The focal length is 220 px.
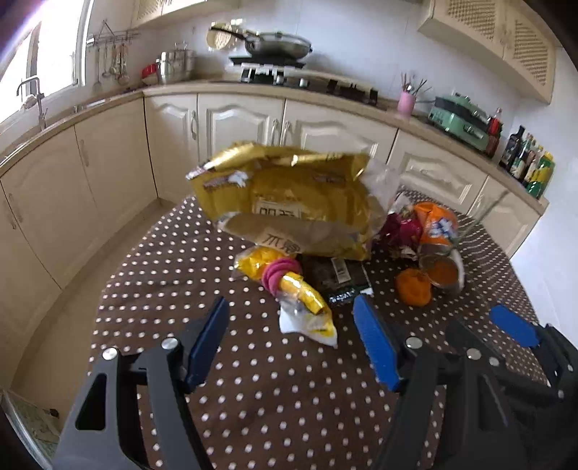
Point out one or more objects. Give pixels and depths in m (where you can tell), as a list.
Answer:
- brown polka-dot table [253,380]: 0.123 m
- dark packet [338,278]: 0.166 m
- orange peel [414,287]: 0.181 m
- pink ring [274,275]
- big gold bag [300,203]
- orange snack bag [435,226]: 0.194 m

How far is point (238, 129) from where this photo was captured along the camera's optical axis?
824mm

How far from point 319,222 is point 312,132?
71.7 centimetres

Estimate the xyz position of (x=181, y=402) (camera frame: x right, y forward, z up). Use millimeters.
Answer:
(-31, 46, -46)

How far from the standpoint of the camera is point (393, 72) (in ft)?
2.794

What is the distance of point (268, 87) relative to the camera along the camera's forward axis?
665 mm

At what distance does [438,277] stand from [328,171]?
15.5 centimetres

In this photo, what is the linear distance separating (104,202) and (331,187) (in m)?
1.246

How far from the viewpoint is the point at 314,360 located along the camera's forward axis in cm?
13.8

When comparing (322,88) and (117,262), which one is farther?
(117,262)

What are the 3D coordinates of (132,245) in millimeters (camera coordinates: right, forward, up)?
(-914, 1051, -21)

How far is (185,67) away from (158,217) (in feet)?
3.337

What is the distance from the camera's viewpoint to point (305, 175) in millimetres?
132

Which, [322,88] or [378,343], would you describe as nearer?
[378,343]

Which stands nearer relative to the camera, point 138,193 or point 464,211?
point 464,211

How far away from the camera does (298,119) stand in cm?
72.5

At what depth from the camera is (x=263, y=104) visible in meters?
0.723

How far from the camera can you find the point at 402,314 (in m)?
0.173
